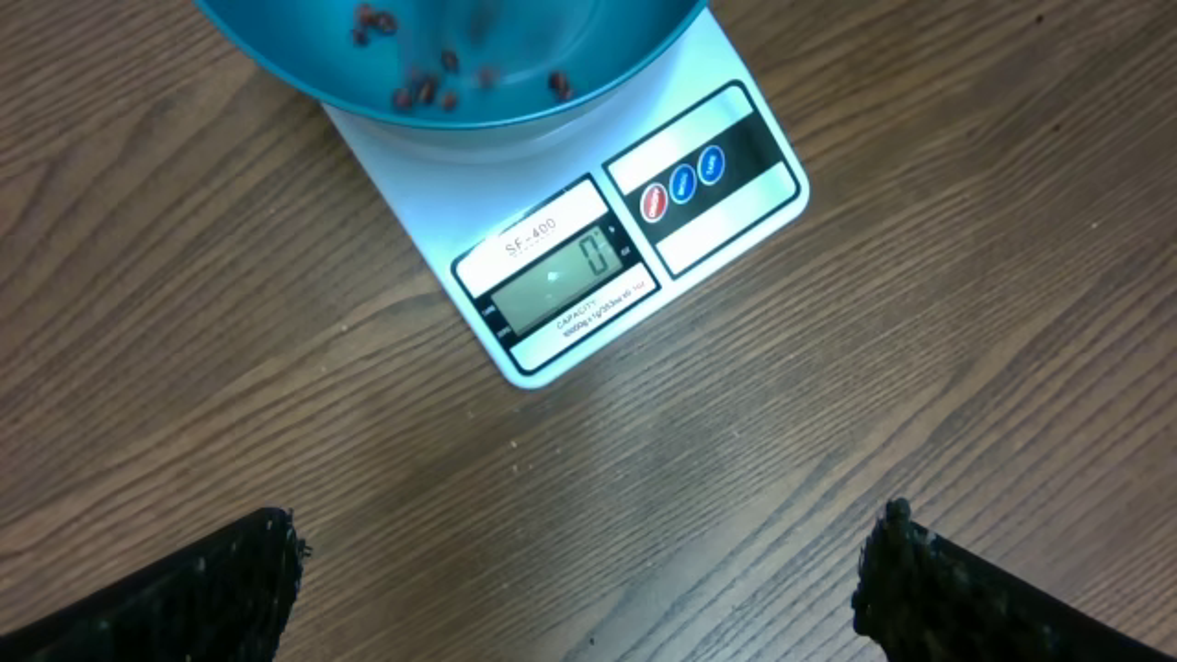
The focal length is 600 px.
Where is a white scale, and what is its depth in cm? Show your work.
Location: (578, 217)
Edges: (423, 255), (733, 50)
Size in pixels = √((733 - 423)² + (255 - 50)²) = 372 px
True size ≈ 15.1 cm
Depth = focal length × true size / size in pixels = 600 × 15.1 / 372 = 24.4 cm
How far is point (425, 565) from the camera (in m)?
0.26
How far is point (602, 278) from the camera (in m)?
0.25
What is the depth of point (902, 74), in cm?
27.2
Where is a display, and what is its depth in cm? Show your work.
Location: (574, 269)
Edges: (504, 315), (612, 245)
Size in pixels = √((612 - 504)² + (315 - 245)²) = 129 px
True size ≈ 5.3 cm
Depth = focal length × true size / size in pixels = 600 × 5.3 / 129 = 24.7 cm
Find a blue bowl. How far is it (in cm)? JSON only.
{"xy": [594, 39], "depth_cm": 23.6}
